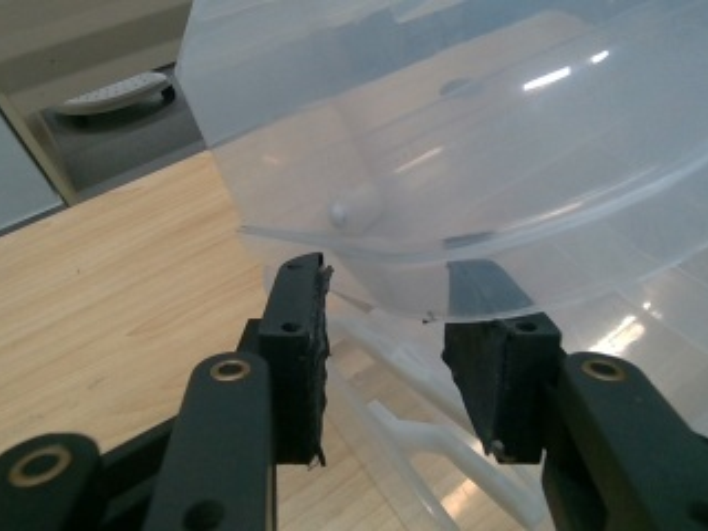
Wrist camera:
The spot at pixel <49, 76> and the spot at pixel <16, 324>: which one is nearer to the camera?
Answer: It looks like the spot at pixel <16, 324> is nearer.
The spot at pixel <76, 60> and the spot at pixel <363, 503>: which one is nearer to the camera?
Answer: It looks like the spot at pixel <363, 503> is nearer.
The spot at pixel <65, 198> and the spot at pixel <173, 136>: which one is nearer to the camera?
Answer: It looks like the spot at pixel <65, 198> is nearer.
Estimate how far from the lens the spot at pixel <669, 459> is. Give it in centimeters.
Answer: Approximately 5.3cm.
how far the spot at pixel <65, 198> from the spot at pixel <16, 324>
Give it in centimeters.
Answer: ~116.6cm
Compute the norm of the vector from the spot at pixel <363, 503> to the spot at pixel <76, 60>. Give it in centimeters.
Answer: It comes to 134.0cm.
